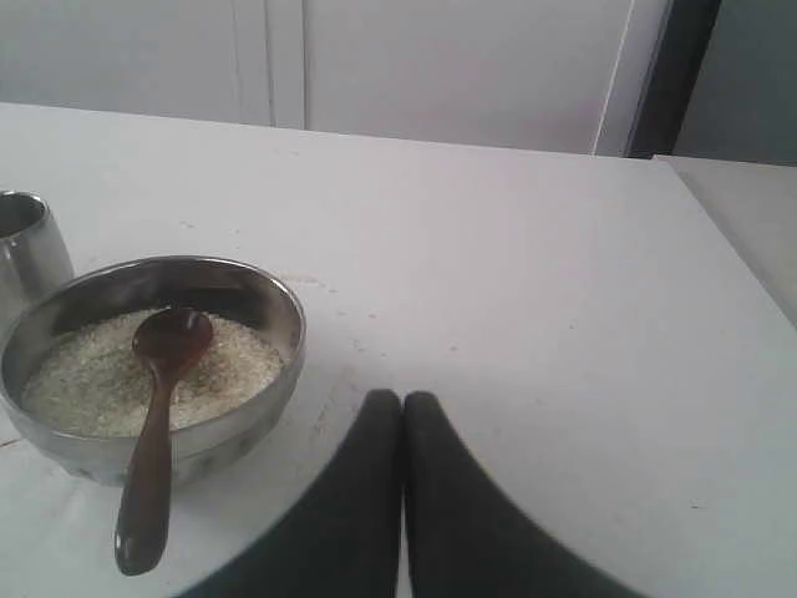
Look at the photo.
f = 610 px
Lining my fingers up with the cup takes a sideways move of 8 inches left.
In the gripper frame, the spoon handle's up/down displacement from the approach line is 3 inches down.
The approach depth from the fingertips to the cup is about 10 inches.
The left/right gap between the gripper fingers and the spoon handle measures 3 inches left.
